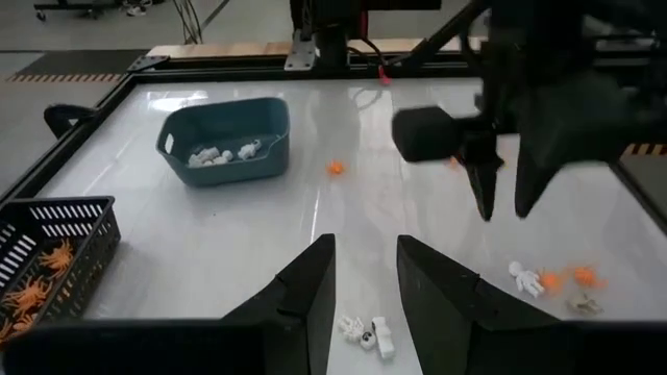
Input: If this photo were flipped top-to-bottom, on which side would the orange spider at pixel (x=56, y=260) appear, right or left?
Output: left
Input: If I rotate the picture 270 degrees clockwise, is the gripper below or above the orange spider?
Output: above
